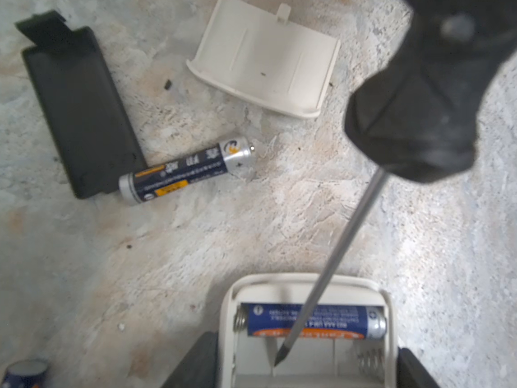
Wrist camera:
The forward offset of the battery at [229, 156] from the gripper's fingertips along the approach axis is 1.3in.
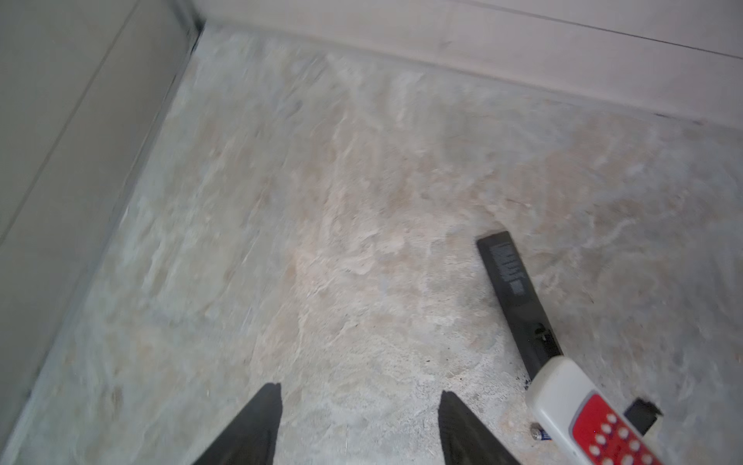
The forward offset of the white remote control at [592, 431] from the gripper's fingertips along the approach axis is 1.8in.
